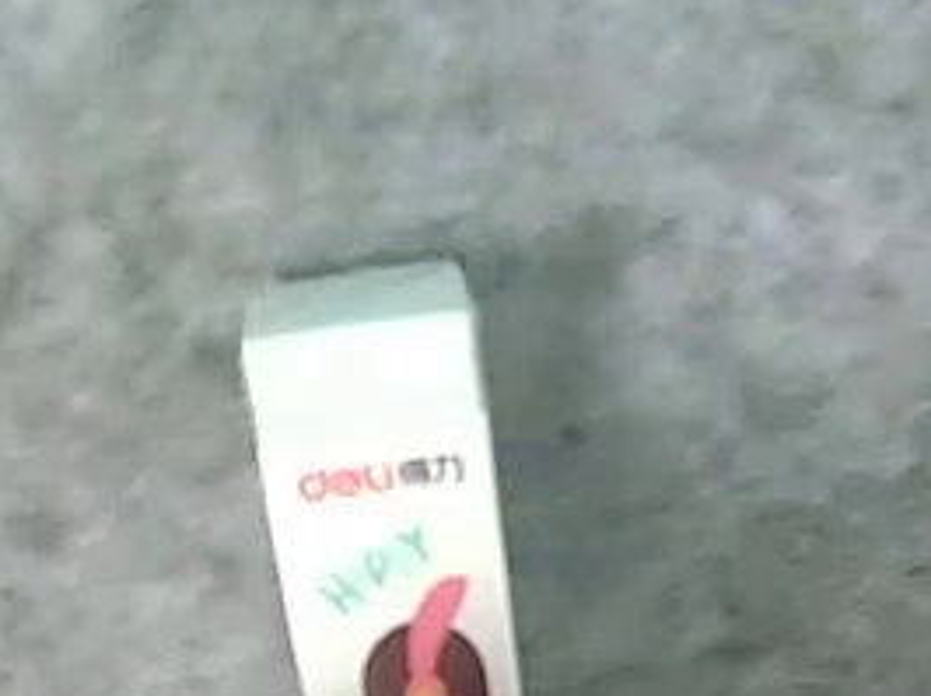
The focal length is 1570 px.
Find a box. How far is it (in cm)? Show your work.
Position in the image: (372, 540)
Edge pixels: (297, 667), (512, 634)
Size in pixels = √((512 - 297)² + (667 - 634)²) = 218 px
Real size ≈ 1.6 cm
Distance = focal length · real size / size in pixels = 1570 · 1.6 / 218 = 11.5 cm
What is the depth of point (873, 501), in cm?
12.9
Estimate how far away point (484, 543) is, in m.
0.111
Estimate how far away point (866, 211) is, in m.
0.121
